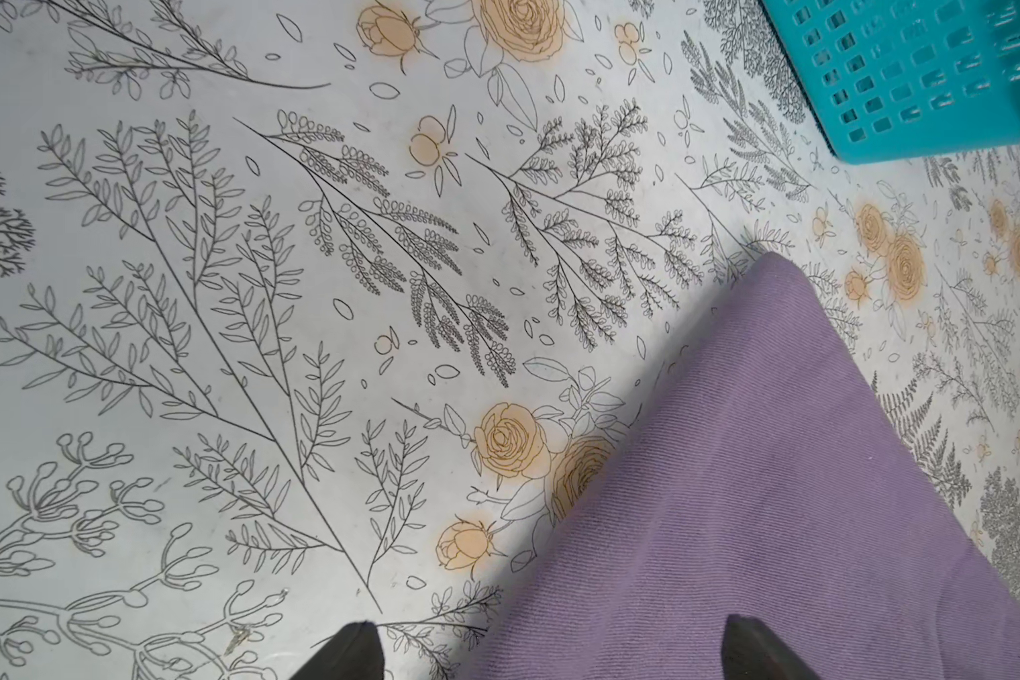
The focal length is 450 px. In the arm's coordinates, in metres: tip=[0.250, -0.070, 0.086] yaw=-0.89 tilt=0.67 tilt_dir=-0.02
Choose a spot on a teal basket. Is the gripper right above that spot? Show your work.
Teal basket: pixel (936, 65)
Going straight down, the gripper lands at: (442, 534)
Gap right in the picture ≈ 0.198 m
Gap up in the picture ≈ 0.179 m
Picture right, in the arm's axes = (cos(yaw), sin(yaw)) = (cos(-0.89), sin(-0.89)) = (0.629, -0.777)
Picture up, in the arm's axes = (-sin(yaw), cos(yaw)) = (0.777, 0.629)
Move = gap right × picture right + gap up × picture up = 0.198 × (0.629, -0.777) + 0.179 × (0.777, 0.629) = (0.264, -0.041) m
Target = tip + move = (0.250, -0.070) + (0.264, -0.041) = (0.514, -0.111) m
Length of the move = √(0.264² + (-0.041)²) = 0.267 m
Lined up (within 0.02 m)? 0.267 ≥ 0.02, so no
